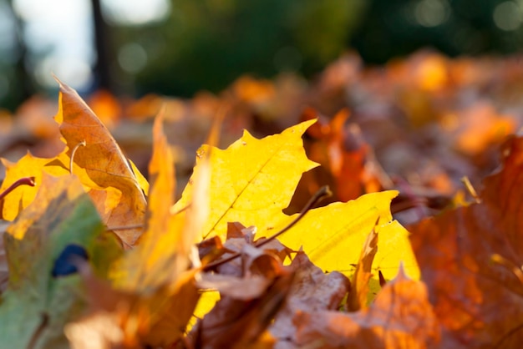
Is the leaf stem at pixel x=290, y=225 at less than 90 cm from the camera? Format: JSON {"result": true}
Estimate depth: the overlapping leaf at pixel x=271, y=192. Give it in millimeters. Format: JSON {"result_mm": 522}
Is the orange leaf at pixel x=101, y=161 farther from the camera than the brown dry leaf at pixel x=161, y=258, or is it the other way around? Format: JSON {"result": "orange leaf"}
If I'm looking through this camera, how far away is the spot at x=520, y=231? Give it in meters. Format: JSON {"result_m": 0.467}
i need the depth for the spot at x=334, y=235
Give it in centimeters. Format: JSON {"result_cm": 51.6}
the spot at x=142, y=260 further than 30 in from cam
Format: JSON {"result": false}
